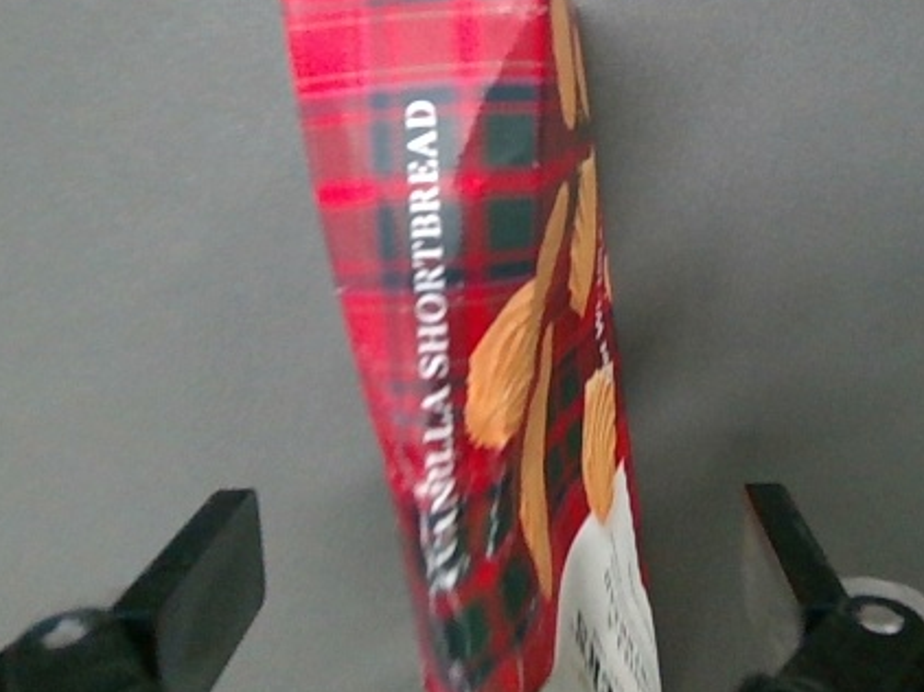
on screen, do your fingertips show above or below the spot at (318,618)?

In the image, the fingertips are above the spot at (318,618).

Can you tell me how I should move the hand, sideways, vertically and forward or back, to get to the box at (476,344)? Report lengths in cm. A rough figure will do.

It's 0cm to the left, 4cm up and 3cm back.

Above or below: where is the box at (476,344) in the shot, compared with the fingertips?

The box at (476,344) appears above the fingertips in the shot.

